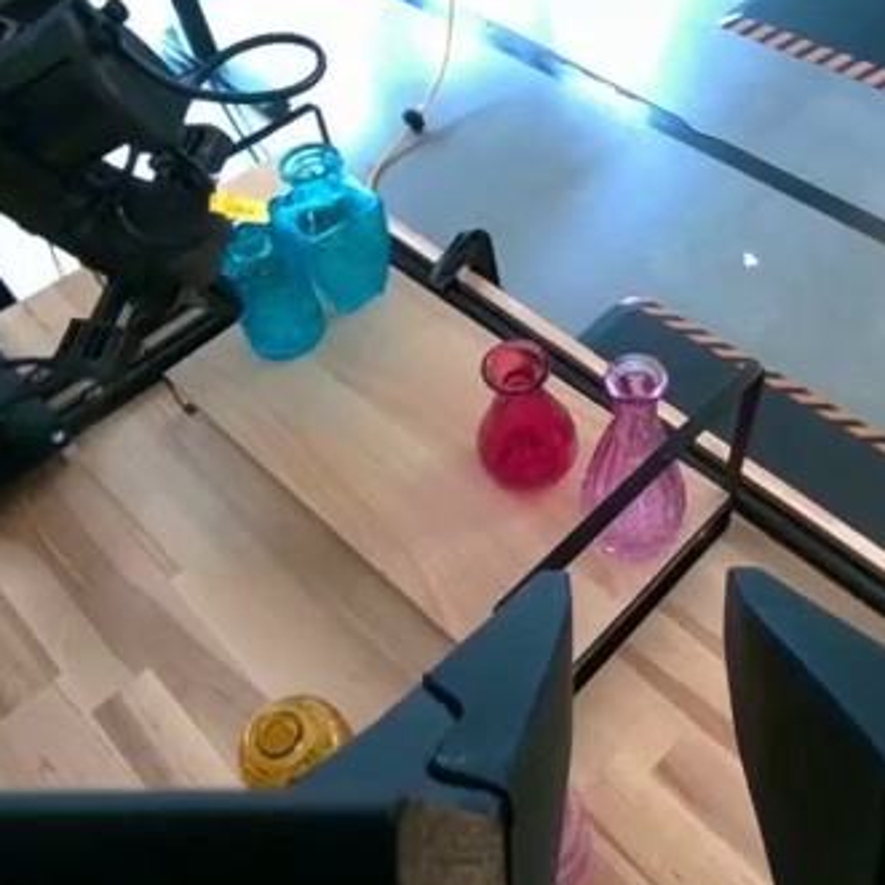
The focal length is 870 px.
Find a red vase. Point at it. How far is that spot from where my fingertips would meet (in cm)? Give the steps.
Where the fingertips would meet: at (655, 605), depth ~ 10.9 cm
Red vase: at (525, 442), depth ~ 56.6 cm
Forward = object depth - fingertip depth = 56.6 - 10.9 = 45.7 cm
Right of the fingertips ~ -4.0 cm
Down from the fingertips ~ -2.8 cm
Distance = sqrt(forward**2 + right**2 + down**2) = sqrt(45.7**2 + (-4.0)**2 + (-2.8)**2) = 46.0 cm
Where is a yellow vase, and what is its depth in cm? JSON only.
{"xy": [298, 728], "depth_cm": 46.3}
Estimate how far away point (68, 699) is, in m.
0.575
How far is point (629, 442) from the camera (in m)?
0.507
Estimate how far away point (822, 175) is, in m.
2.190
